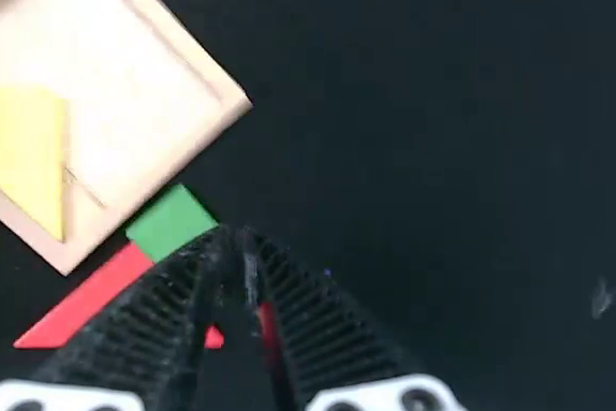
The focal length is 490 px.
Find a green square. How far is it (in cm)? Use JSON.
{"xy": [172, 221], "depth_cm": 23.7}
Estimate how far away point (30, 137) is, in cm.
22.2
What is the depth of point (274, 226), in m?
0.258
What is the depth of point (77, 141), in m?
0.229
